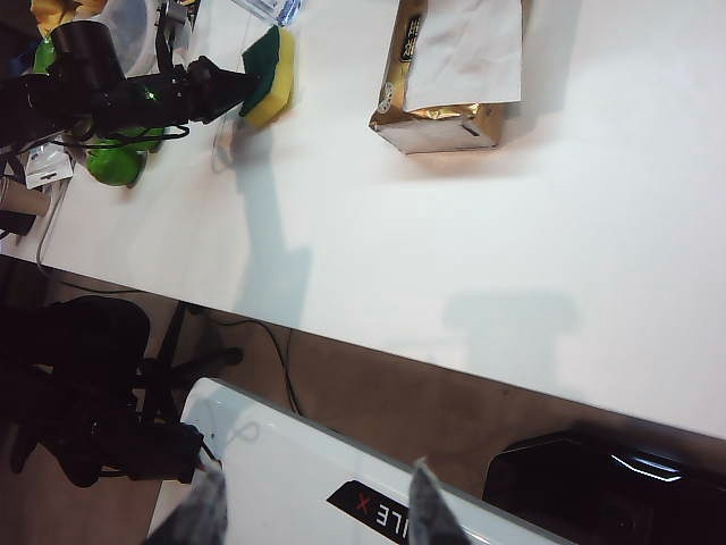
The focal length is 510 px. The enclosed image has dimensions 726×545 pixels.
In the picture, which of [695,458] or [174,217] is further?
[695,458]

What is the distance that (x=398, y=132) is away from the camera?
0.428m

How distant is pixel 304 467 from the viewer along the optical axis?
1.596 ft

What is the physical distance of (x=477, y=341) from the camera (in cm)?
38.3

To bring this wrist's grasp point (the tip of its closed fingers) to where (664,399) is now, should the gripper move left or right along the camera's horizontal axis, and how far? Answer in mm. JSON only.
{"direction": "right", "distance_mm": 176}

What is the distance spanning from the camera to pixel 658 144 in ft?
1.067

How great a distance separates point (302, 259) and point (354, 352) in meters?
1.043

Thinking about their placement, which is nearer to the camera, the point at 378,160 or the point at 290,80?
the point at 378,160

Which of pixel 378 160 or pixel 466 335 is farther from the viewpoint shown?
pixel 378 160

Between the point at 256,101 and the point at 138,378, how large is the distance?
1.688m

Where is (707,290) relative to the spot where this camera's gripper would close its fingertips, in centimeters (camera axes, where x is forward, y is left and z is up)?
(19.5, -19.8, 2.6)

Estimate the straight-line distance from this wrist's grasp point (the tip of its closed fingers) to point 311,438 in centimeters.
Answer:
41.6

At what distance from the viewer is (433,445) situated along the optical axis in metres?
1.304

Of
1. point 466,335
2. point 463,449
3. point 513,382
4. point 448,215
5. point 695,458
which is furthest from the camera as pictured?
point 463,449

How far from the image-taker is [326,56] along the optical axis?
59.4 cm

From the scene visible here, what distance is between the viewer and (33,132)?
1.632 ft

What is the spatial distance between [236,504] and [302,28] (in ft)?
1.821

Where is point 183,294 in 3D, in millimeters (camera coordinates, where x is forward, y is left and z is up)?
(708, 255, -32)

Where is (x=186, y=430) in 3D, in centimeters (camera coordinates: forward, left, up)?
(57.2, 20.2, -17.7)

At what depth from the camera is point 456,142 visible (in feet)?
1.369

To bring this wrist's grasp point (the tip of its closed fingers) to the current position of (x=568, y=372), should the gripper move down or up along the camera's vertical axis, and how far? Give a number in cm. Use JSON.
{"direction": "down", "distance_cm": 2.8}

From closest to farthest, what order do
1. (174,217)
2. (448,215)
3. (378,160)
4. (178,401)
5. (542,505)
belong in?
(448,215) → (378,160) → (174,217) → (542,505) → (178,401)

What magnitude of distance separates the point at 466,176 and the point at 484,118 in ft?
0.180

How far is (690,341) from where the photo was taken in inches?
11.46

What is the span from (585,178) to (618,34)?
0.342ft

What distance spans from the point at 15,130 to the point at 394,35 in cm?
36.3

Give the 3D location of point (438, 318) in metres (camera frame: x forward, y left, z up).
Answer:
(0.411, -0.055, -0.038)
